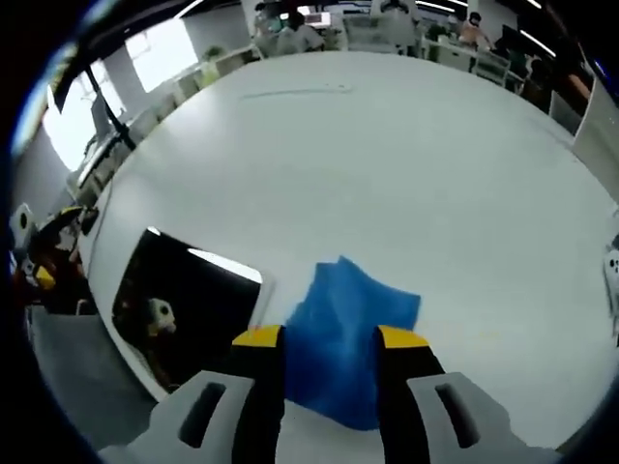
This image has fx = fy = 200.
depth at point (x=339, y=179) (mm) ... 213
point (x=268, y=313) camera distance (mm) ... 152
closer one (point (x=465, y=196), point (x=166, y=207)) ... point (x=465, y=196)
point (x=254, y=232) camera range (mm) ... 193
point (x=177, y=165) distance from lens (mm) ... 295
point (x=405, y=303) observed depth (mm) ... 129
